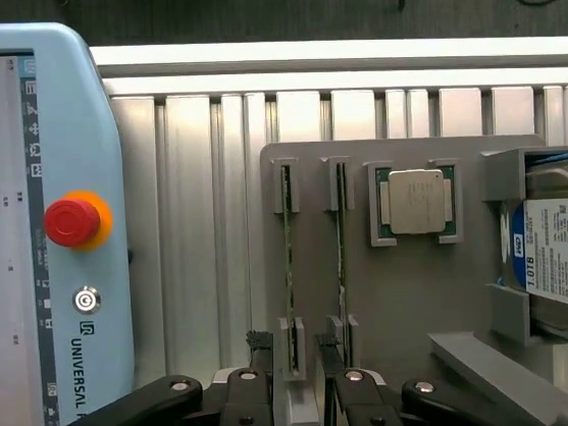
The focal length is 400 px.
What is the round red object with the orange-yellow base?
An emergency stop button
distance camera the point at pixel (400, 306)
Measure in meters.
0.287 m
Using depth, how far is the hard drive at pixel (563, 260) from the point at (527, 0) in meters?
1.300 m
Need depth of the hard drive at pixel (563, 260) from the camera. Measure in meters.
0.226 m
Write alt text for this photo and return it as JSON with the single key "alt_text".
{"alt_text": "Top-down view of a robot gripper above a grey fixture holding computer parts, with a light-blue control pendant on the left."}
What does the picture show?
A robot gripper reaches over a grey fixture that holds computer parts on a ribbed metal surface, next to a robot control pendant.
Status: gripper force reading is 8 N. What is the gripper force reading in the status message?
The gripper force reading is 8 N.
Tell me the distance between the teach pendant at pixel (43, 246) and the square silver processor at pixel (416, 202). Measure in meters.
0.245 m
